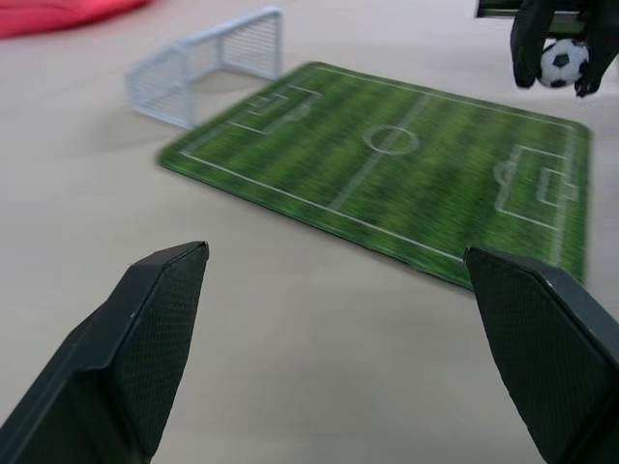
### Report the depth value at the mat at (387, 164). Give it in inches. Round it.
Close to 9 inches.

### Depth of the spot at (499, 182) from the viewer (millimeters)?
Roughly 214 millimeters from the viewpoint.

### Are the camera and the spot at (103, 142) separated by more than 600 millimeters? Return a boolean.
false

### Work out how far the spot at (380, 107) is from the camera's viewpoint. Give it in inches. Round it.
Approximately 11 inches.

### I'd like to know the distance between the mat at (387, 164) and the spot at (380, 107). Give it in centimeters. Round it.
Roughly 8 centimeters.

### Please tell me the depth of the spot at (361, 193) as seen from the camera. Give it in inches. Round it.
I'd say 8 inches.

